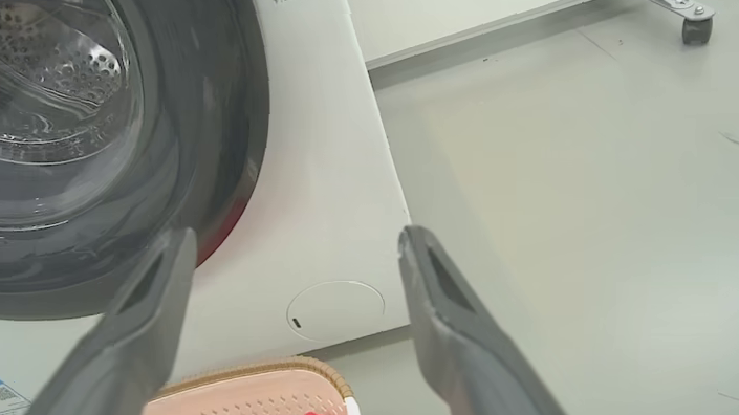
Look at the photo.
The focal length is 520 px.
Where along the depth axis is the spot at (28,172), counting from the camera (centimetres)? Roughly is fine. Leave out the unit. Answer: 45
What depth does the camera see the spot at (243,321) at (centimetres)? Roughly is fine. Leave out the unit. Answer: 57
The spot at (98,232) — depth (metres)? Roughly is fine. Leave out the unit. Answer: 0.44
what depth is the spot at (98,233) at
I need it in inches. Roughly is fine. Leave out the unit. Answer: 17
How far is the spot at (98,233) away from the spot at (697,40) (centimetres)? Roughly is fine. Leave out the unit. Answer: 98
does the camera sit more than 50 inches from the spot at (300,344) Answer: No
